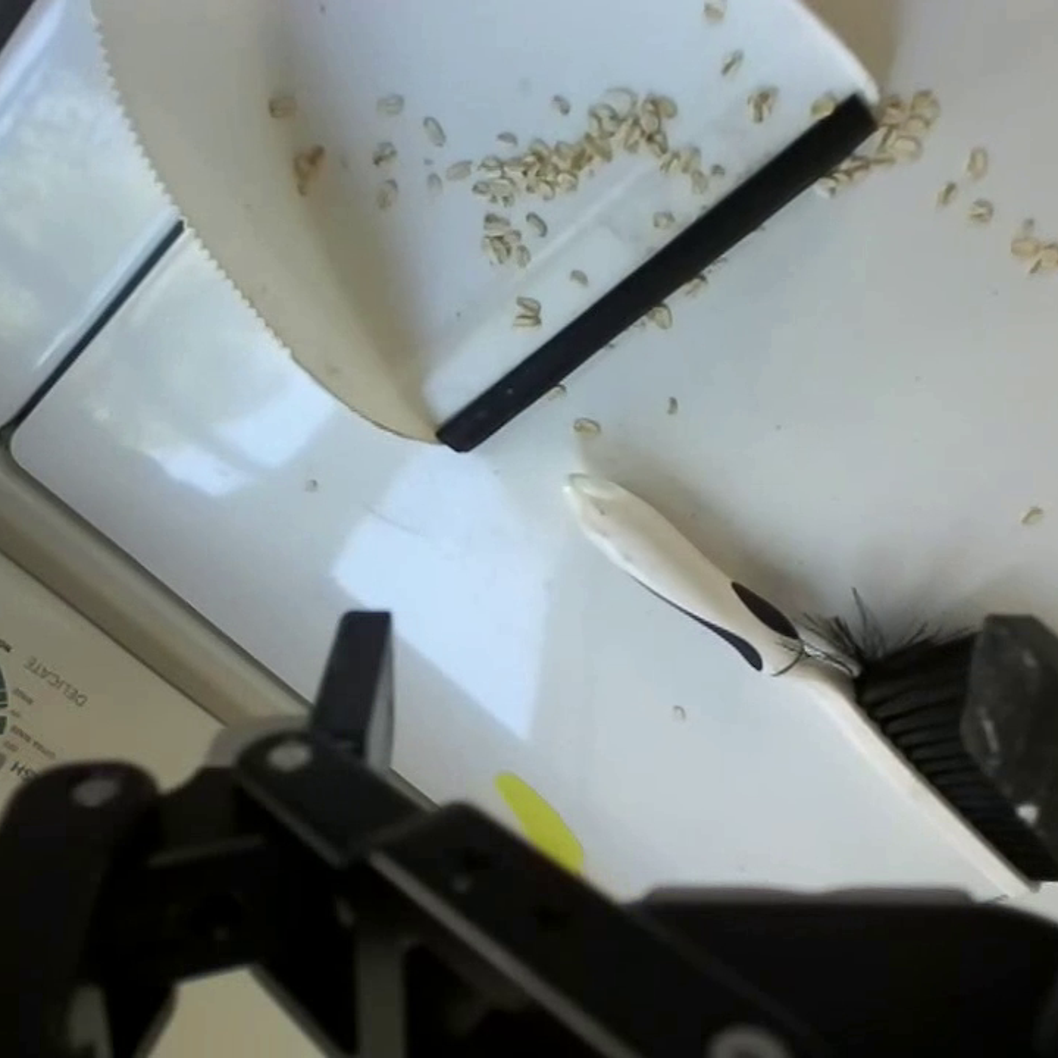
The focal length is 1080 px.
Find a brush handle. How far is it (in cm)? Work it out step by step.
Location: (632, 534)
Endpoints: (568, 482), (794, 665)
Apparent size = √((794 − 568)² + (665 − 482)²) = 291 px
Real size ≈ 12.7 cm
Distance = focal length × real size ÷ apparent size = 1080 × 12.7 ÷ 291 = 47.1 cm
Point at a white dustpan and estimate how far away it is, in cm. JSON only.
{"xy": [253, 78], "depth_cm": 36.9}
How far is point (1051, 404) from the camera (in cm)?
39.7
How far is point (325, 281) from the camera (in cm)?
41.4
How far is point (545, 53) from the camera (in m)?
0.362
